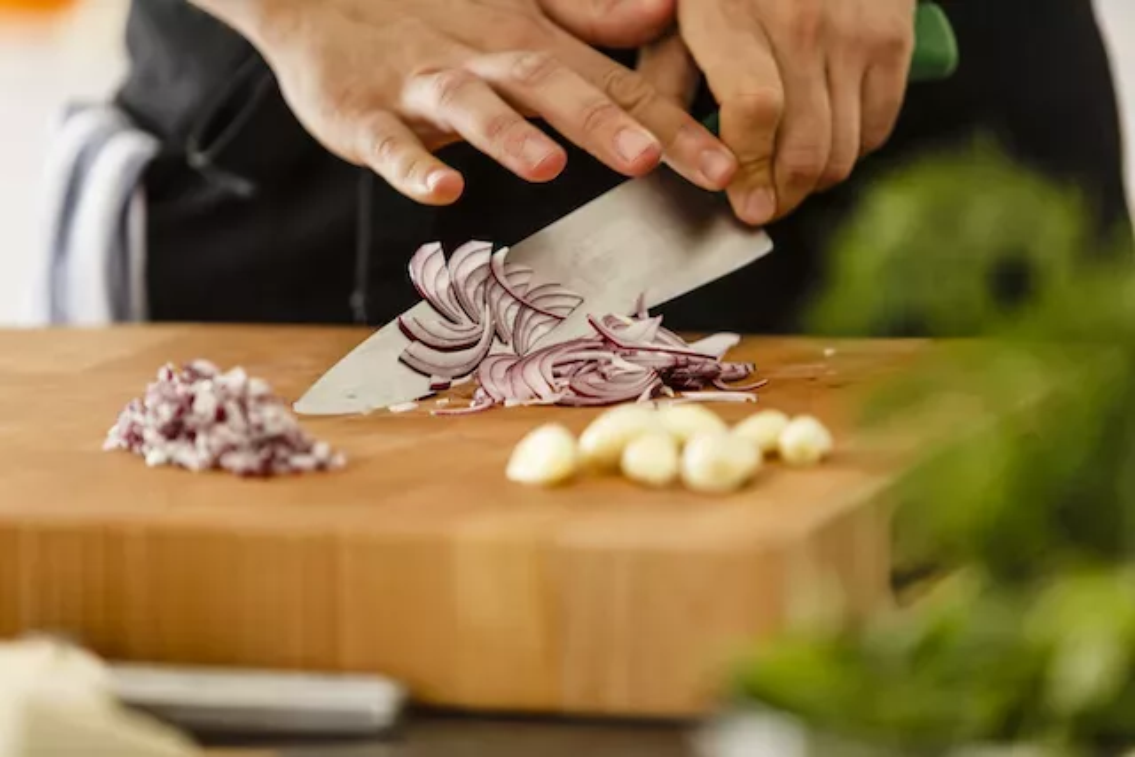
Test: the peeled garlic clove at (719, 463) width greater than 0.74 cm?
yes
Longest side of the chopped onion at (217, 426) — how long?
7.1 cm
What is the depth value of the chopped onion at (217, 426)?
94.3 cm
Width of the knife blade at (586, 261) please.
4.0 cm
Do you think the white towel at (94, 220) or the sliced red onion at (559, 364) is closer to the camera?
the sliced red onion
